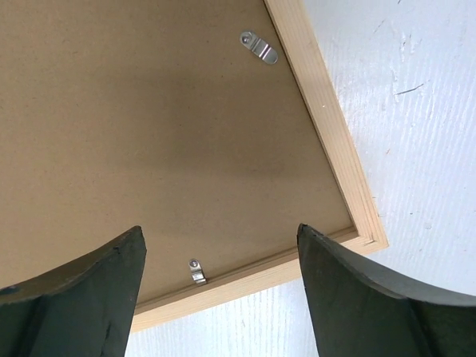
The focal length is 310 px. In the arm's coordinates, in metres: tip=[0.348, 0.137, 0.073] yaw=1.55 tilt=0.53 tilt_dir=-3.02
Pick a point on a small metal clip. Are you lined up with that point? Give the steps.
Small metal clip: at (254, 44)
Where the gripper would land: (229, 194)
Error right in the picture ≈ 0.013 m
Error up in the picture ≈ 0.087 m
Picture right, in the arm's axes = (cos(yaw), sin(yaw)) = (cos(1.55), sin(1.55)) = (0.021, 1.000)
Picture up, in the arm's axes = (-sin(yaw), cos(yaw)) = (-1.000, 0.021)
Move = error right × picture right + error up × picture up = 0.013 × (0.021, 1.000) + 0.087 × (-1.000, 0.021) = (-0.087, 0.015) m
Target = tip + move = (0.348, 0.137) + (-0.087, 0.015) = (0.261, 0.152) m
Distance to move = √((-0.087)² + 0.015²) = 0.088 m
Lined up (within 0.02 m)? 0.088 ≥ 0.02, so no
